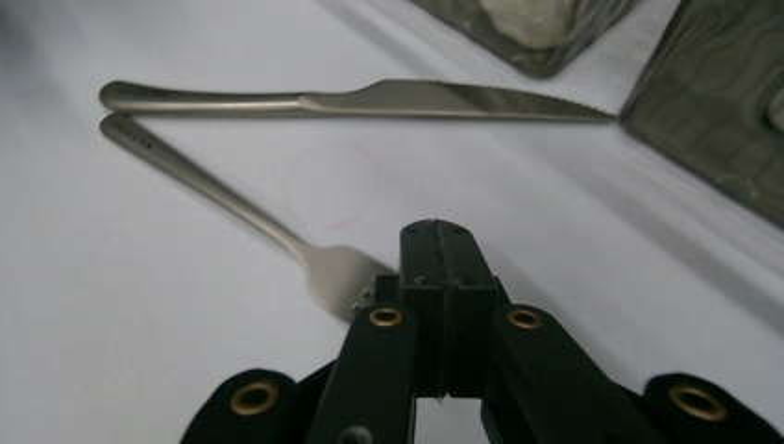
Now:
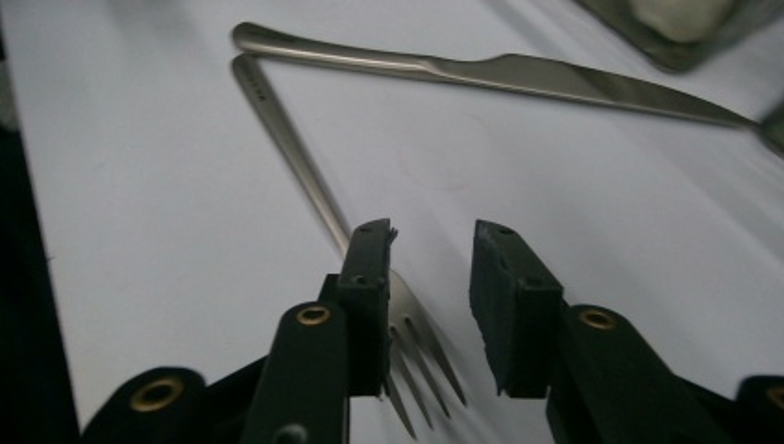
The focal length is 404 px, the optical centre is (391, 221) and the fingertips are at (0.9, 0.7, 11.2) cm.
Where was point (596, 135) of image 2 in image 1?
[477, 148]
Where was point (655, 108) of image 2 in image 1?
[526, 114]
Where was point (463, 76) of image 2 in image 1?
[341, 108]
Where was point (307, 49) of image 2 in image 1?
[181, 100]
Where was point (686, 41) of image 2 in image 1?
[544, 47]
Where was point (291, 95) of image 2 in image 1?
[177, 145]
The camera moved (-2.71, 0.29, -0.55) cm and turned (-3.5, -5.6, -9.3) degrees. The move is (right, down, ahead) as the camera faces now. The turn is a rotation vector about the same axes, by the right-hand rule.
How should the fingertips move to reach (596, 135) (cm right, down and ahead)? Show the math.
Match in image 1: (477, 148)
Lens distortion: small
Without the rotation = (477, 148) rotated by (3.5, 5.6, 9.3) degrees = (534, 139)
Parallax in x = 534 − 596 = -62 px
Pixels from centre = 534 − 391 = 143 px
Depth = (focal length × move right − pixels from centre × move ahead) ÷ parallax = (404 × (-2.71) − 143 × (-0.55)) ÷ (-62) = (-1094.84 − (-78.65)) ÷ (-62) = -1016.19 ÷ (-62) = 16.4 cm
Right of the camera = (x − centre x) × depth ÷ focal length = (596 − 391) × 16.4 ÷ 404 = 8.3 cm
Down from the camera = (y − centre y) × depth ÷ focal length = (135 − 221) × 16.4 ÷ 404 = -3.5 cm
Offset = (right, down, depth) − fingertips = (8.3, -3.5, 16.4) − (0.9, 0.7, 11.2) = (7.4, -4.2, 5.2) cm
Between the fingers? no
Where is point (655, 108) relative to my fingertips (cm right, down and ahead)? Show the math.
Match in image 1: (526, 114)
Lens distortion: small
Without the rotation = (526, 114) rotated by (3.5, 5.6, 9.3) degrees = (593, 110)
Parallax in x = 593 − 655 = -62 px
Pixels from centre = 593 − 391 = 202 px
Depth = (focal length × move right − pixels from centre × move ahead) ÷ parallax = (404 × (-2.71) − 202 × (-0.55)) ÷ (-62) = (-1094.84 − (-111.1)) ÷ (-62) = -983.74 ÷ (-62) = 15.9 cm
Right of the camera ≈ 10.6 cm
Down from the camera ≈ -4.5 cm
Offset = (right, down, depth) − fingertips = (10.6, -4.5, 15.9) − (0.9, 0.7, 11.2) = (9.7, -5.2, 4.7) cm
Between the fingers? no
